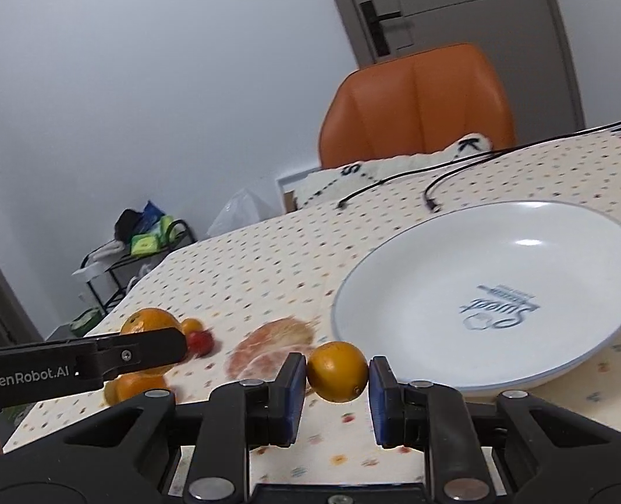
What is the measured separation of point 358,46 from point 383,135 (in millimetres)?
819

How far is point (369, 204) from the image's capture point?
0.57m

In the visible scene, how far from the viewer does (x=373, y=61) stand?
1.63 meters

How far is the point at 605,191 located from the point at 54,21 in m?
2.42

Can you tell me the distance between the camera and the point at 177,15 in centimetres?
166.8

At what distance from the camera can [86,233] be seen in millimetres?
2246

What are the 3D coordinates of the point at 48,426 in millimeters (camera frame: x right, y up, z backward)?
(-264, -170, -350)

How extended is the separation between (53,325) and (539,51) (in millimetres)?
3207

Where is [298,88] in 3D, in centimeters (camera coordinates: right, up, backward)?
(-5.6, 69.0, -174.4)

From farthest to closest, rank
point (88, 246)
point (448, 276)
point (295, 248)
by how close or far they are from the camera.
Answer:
point (88, 246)
point (295, 248)
point (448, 276)

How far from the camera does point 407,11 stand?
151.6 centimetres

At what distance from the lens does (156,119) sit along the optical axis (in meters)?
1.90

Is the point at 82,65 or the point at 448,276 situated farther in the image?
the point at 82,65

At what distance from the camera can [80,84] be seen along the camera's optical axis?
186.8 centimetres

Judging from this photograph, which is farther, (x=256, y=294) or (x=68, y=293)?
(x=68, y=293)

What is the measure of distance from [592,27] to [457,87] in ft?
2.81

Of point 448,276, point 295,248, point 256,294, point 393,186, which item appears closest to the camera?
point 448,276

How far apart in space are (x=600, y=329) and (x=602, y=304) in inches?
1.47

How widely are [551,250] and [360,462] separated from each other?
8.11 inches

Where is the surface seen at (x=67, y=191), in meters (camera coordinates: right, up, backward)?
(-1.361, 0.341, -2.149)

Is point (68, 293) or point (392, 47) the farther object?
point (68, 293)

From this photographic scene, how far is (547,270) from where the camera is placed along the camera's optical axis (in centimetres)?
28.0

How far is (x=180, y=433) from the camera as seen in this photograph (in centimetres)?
8.7
